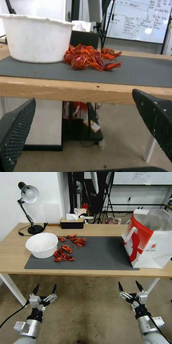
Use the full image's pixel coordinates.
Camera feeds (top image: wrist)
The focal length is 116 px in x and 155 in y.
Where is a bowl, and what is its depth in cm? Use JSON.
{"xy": [35, 39], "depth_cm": 29.9}
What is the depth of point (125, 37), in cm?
261.9
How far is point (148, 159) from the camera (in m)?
1.08
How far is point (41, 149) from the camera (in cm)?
109.3
